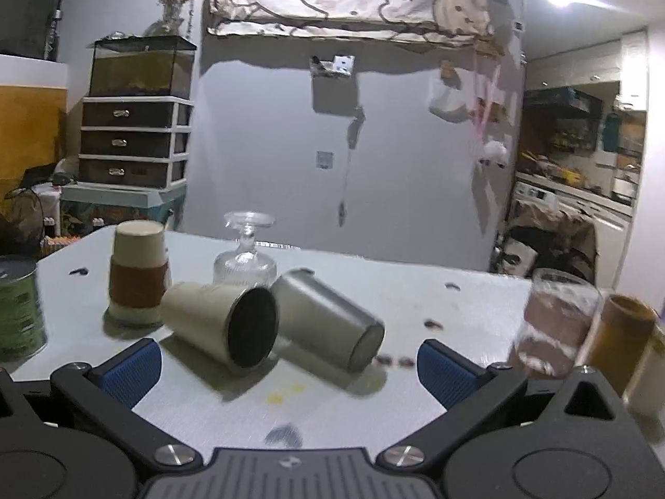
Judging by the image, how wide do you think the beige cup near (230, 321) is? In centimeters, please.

6.7 centimeters

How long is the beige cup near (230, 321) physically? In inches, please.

4.4 inches

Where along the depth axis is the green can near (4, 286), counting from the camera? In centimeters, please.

27.9 centimeters

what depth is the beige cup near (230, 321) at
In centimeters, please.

34.8 centimeters

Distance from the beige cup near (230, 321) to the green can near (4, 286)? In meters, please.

0.215 meters

